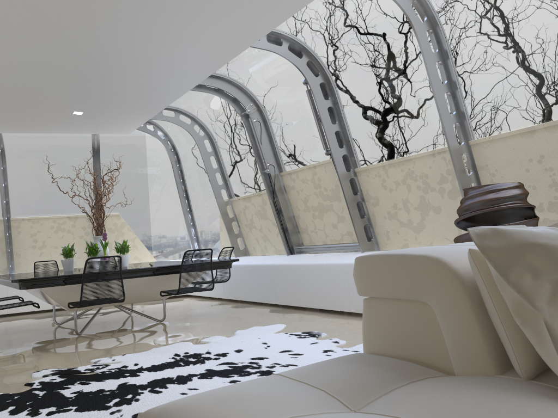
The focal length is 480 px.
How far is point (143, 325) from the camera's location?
6182 millimetres

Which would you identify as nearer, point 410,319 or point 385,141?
point 410,319

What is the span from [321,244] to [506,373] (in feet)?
17.1

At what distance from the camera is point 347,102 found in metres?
5.65

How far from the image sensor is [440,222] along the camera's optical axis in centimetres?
508

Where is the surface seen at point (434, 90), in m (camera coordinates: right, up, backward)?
(1.41, 1.08, -4.39)

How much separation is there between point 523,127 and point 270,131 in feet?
11.7

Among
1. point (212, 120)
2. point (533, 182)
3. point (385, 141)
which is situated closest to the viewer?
point (533, 182)

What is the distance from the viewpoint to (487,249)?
1.39 meters

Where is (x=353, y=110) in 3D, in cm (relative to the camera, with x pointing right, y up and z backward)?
(87, 115, -561)

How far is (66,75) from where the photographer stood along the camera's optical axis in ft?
17.2

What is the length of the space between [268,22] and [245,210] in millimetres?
4097

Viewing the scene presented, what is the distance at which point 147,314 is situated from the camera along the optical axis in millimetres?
7249

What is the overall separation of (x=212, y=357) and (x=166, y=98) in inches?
144

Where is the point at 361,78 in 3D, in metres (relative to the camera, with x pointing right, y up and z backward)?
(0.92, 1.46, -5.39)

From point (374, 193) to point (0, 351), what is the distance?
14.5ft

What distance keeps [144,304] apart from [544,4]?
7.42 meters

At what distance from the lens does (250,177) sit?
25.4 feet

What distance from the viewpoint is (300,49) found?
556 cm

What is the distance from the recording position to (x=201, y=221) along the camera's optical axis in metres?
9.62

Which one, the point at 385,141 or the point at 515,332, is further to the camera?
the point at 385,141

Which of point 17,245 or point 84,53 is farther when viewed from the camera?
point 17,245

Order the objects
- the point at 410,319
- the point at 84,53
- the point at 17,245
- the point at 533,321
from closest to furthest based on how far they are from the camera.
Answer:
the point at 533,321 < the point at 410,319 < the point at 84,53 < the point at 17,245
